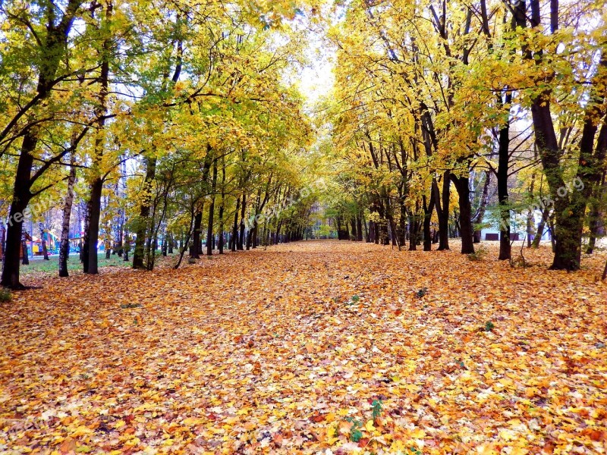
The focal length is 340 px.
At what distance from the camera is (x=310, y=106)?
18.3 meters

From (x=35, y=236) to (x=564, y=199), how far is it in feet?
273

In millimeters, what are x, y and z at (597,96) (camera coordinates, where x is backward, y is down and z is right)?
(-7703, -2948, 6623)

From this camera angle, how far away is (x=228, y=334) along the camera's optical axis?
680 centimetres

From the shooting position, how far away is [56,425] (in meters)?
3.88

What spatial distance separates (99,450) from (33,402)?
174 cm

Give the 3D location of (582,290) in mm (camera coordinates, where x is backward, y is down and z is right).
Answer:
(-7457, 1365, 6081)

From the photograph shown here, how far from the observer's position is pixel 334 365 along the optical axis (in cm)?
507

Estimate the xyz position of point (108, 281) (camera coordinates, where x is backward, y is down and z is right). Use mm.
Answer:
(-12344, 1958, -7053)

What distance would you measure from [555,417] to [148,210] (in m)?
14.6

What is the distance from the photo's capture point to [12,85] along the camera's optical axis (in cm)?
665

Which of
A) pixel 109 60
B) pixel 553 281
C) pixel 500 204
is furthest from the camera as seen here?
pixel 500 204

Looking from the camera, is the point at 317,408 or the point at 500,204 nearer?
the point at 317,408

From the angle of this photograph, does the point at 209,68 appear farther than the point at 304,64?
No

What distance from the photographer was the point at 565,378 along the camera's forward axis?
13.6 ft

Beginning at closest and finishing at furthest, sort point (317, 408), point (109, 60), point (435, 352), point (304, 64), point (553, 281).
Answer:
point (317, 408) → point (435, 352) → point (109, 60) → point (553, 281) → point (304, 64)

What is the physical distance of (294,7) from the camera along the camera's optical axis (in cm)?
514

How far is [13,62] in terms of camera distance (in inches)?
236

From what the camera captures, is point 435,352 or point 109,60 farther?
point 109,60

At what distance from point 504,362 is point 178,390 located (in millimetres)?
4477

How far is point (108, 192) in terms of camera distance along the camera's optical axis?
58.9 ft

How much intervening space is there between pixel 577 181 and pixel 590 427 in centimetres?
741

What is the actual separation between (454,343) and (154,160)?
12.5 metres
